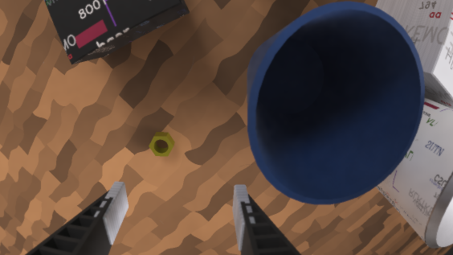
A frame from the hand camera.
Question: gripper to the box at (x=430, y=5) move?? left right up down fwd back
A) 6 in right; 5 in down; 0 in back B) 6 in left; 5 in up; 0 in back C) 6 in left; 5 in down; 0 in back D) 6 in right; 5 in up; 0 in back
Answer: D

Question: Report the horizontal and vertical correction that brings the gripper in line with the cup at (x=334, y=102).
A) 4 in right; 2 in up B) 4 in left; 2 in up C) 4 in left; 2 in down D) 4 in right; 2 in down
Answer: A

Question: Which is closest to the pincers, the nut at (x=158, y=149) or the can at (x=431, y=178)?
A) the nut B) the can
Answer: A

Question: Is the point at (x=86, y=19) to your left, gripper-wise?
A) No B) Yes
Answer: B

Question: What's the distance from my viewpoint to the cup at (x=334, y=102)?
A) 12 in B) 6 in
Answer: B

